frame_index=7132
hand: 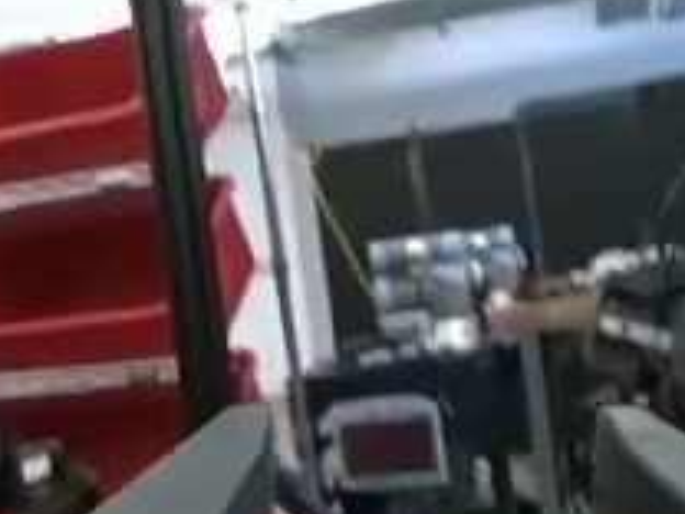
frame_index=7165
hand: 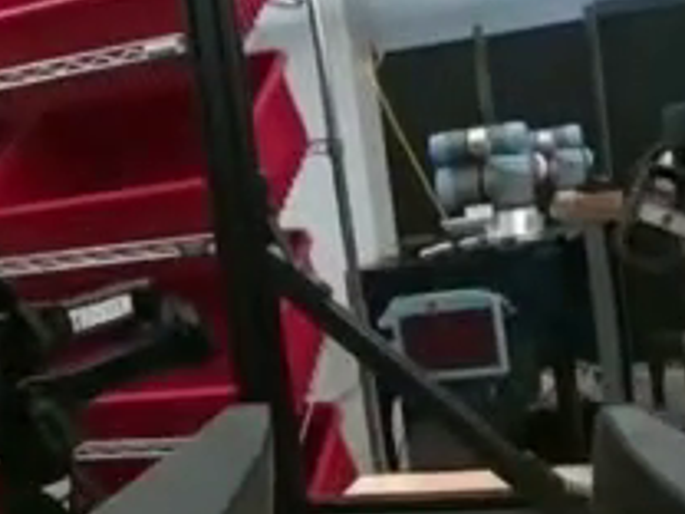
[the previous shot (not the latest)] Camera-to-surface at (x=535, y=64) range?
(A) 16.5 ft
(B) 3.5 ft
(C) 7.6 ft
(A) 16.5 ft
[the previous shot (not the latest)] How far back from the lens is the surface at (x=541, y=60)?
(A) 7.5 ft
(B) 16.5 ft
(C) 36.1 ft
(B) 16.5 ft
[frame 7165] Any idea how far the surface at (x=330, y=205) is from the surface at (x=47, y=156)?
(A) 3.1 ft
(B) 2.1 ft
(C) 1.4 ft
(B) 2.1 ft
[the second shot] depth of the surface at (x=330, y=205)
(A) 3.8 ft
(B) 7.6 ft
(B) 7.6 ft
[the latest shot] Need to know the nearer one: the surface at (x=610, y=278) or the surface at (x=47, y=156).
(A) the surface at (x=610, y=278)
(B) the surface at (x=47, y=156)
(B) the surface at (x=47, y=156)
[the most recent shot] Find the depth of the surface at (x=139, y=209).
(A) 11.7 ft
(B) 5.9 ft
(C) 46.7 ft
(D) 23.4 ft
(B) 5.9 ft
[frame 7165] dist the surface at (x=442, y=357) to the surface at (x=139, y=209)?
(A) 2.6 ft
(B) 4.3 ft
(B) 4.3 ft
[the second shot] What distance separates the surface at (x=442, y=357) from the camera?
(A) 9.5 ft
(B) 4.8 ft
(A) 9.5 ft
